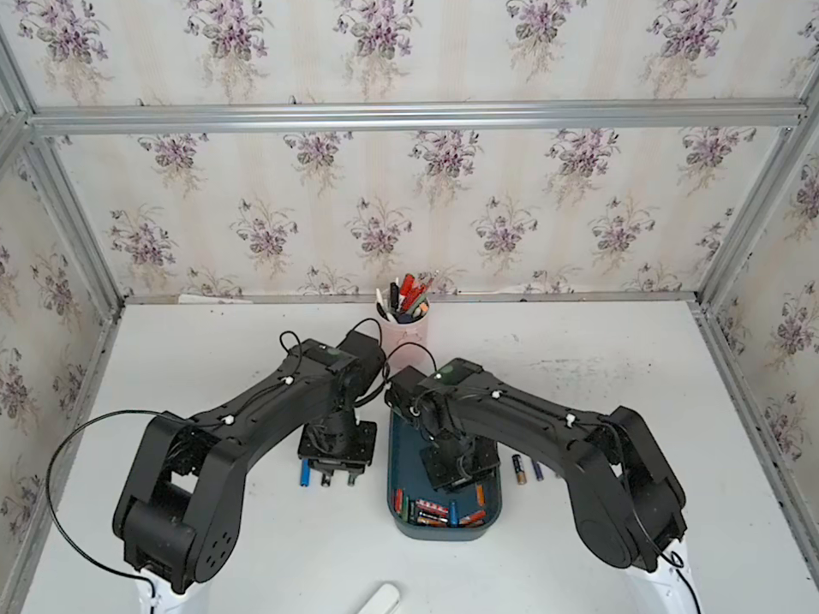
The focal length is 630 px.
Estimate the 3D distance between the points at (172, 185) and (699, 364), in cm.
99.4
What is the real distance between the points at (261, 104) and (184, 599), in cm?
74.1
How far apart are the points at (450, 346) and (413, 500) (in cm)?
33.3
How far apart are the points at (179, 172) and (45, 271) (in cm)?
28.0
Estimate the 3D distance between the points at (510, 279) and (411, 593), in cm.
64.9
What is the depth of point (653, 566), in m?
0.586
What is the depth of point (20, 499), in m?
0.970
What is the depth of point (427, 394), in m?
0.734
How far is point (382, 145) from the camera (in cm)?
103.1
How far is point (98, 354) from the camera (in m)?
1.205
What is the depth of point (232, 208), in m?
1.116
